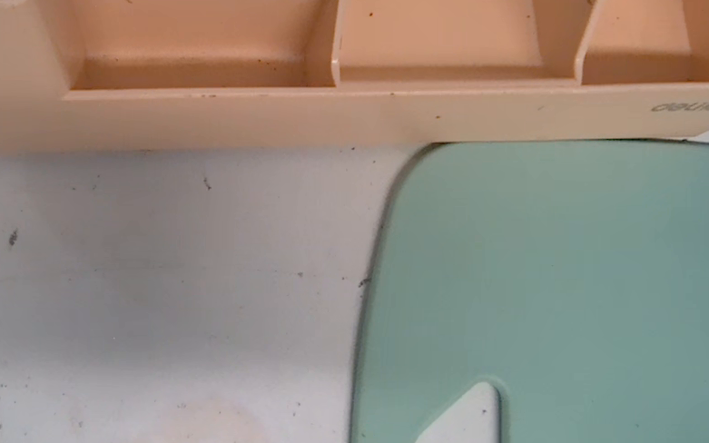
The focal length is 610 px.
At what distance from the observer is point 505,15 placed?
228mm

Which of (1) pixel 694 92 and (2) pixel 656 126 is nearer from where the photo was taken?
(1) pixel 694 92

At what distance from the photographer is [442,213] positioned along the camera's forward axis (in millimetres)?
241

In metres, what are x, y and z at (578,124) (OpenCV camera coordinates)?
(0.079, -0.033, 0.241)

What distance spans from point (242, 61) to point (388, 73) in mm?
50

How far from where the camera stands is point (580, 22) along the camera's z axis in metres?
0.210

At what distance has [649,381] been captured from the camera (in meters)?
0.253

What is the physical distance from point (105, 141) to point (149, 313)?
0.058 m

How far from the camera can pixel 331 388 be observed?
218mm

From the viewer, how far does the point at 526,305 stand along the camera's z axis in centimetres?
24.5

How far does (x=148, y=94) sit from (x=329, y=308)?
0.097 metres

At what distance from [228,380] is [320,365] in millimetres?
34

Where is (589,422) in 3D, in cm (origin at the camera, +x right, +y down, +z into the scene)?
(8.4, 7.0, 24.3)

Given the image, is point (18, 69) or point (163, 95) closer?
point (18, 69)

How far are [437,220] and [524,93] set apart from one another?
56mm

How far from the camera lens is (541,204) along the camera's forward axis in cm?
25.4

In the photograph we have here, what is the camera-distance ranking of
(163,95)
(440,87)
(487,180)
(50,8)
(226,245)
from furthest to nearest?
(487,180)
(226,245)
(440,87)
(163,95)
(50,8)

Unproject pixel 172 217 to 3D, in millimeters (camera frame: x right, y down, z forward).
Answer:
(-67, -1, 212)

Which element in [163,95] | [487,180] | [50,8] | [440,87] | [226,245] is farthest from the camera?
[487,180]

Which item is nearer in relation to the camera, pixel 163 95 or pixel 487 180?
pixel 163 95

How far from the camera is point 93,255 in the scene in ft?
0.663

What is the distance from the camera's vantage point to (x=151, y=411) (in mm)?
199

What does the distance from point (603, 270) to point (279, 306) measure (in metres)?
0.128
